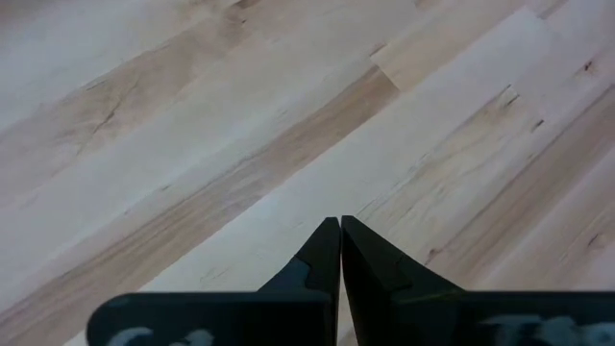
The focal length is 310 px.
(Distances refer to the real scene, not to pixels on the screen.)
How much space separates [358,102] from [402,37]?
6.8 cm

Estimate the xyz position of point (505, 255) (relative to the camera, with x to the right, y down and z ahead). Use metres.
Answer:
(0.132, 0.053, 0.208)

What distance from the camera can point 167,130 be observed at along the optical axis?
20.4cm

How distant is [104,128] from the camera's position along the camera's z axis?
20.0cm

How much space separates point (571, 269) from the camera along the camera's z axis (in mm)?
211

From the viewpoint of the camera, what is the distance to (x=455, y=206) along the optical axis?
0.21m

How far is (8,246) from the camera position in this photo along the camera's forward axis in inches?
7.00

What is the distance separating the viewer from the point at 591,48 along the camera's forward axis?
25.8 cm

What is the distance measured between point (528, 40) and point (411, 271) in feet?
0.91

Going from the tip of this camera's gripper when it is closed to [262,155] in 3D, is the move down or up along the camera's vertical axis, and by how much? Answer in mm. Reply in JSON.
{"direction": "up", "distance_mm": 33}

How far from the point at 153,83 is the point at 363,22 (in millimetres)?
161

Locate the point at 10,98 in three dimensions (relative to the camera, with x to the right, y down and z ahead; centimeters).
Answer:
(-19.2, -5.0, 19.8)

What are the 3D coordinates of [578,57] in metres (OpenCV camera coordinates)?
(0.222, -0.098, 0.254)

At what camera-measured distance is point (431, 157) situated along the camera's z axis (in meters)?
0.22

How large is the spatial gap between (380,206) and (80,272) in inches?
7.30

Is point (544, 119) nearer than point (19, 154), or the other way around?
point (19, 154)

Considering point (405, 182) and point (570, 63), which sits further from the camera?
point (570, 63)

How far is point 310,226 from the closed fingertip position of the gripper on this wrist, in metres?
0.09

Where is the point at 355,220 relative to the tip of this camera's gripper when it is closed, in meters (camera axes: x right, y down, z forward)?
(0.004, -0.005, -0.009)

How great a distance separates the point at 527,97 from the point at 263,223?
0.729 feet

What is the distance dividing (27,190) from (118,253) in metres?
0.07

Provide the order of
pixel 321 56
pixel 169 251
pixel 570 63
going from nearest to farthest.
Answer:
pixel 169 251
pixel 321 56
pixel 570 63

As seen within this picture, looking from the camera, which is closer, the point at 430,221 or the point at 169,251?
the point at 169,251

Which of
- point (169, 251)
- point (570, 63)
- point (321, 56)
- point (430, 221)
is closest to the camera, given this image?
point (169, 251)

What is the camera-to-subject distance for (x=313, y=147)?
0.21 metres

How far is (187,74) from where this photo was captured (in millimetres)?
214

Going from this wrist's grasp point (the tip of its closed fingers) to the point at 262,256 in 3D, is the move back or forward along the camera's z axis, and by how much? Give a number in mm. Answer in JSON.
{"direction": "forward", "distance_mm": 82}
